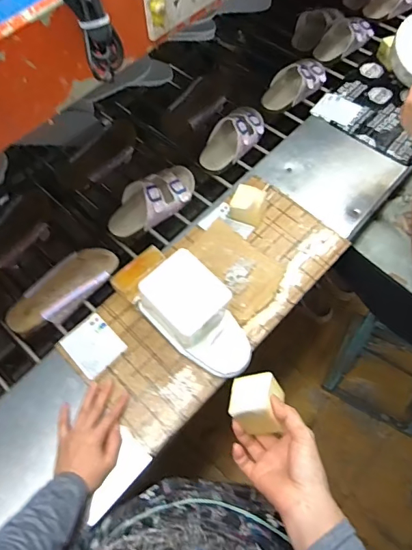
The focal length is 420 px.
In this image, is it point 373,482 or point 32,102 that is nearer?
point 32,102

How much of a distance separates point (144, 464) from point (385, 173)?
2.305ft

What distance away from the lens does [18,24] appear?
34.5cm

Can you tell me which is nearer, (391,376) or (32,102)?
(32,102)

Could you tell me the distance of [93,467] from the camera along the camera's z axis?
0.590 m

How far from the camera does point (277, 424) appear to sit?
478 mm

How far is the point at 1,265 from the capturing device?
811mm

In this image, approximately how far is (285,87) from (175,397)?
78.8cm

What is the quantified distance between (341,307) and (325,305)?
0.058 m

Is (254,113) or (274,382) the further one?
(254,113)

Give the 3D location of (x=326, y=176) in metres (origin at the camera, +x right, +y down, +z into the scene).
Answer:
(0.250, -0.204, 0.870)

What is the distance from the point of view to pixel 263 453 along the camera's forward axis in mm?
500

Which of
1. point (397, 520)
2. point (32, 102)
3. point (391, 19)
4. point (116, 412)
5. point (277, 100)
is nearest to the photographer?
point (32, 102)

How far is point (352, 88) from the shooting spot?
993mm

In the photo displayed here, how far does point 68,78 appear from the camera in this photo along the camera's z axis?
16.50 inches

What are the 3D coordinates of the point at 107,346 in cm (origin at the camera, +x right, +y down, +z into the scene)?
(-16.2, 11.6, 69.5)

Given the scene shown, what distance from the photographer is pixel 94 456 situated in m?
0.593

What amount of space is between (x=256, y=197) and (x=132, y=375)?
15.13 inches

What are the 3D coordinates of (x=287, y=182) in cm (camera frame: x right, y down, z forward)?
(16.9, -19.2, 86.6)

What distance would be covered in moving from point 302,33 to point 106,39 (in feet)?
3.151

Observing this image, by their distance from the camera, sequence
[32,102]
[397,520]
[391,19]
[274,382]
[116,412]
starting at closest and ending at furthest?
[32,102]
[274,382]
[116,412]
[391,19]
[397,520]

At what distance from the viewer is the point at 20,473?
0.634 metres

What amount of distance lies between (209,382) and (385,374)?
0.997 metres
